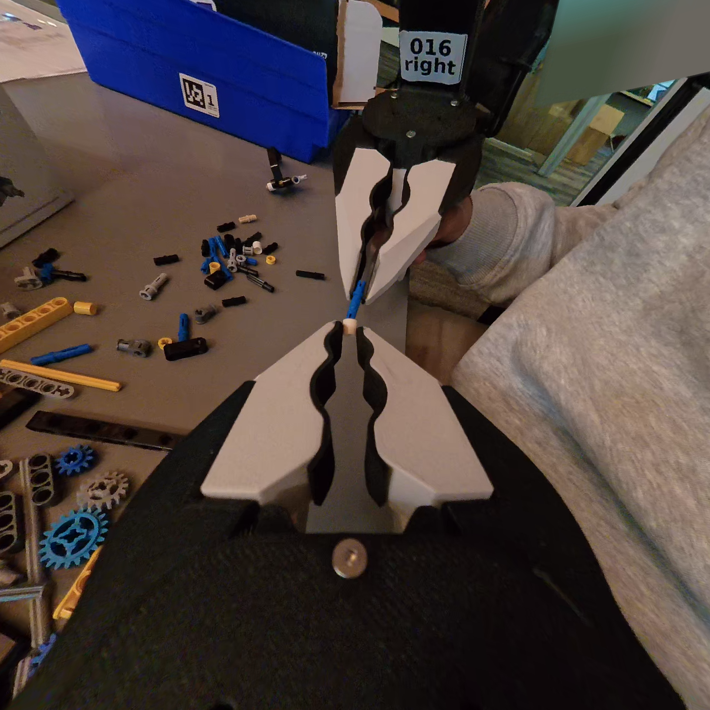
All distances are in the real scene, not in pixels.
Question: Distance between the point at (37, 642) and the point at (234, 12) please
No need to be exact. Answer in a sentence.
Answer: I get 51 cm.

Question: Camera-to-point at (533, 223) range? No need to be exact. Tell me briefly.
Answer: About 26 cm from the camera.

Question: So which is further, the point at (91, 530) or the point at (51, 73)? Tell me briefly.
Answer: The point at (51, 73).

Question: Of the point at (37, 642) and the point at (303, 437), which is a longer way from the camera? Answer in a sentence.
Answer: The point at (37, 642), it's more distant.

Question: I'm trying to figure out if the point at (687, 664) or the point at (234, 12) is closer to the camera. Which? Answer in a sentence.
Answer: The point at (687, 664) is nearer.

Question: The point at (687, 664) to the point at (91, 530), how far? No need to be exact. Answer in a sentence.
Answer: I'd say 25 cm.

Question: Measure the straight-line distance from the point at (533, 223) to the point at (51, 73). No need to be exact. Tell me briefly.
Answer: approx 54 cm

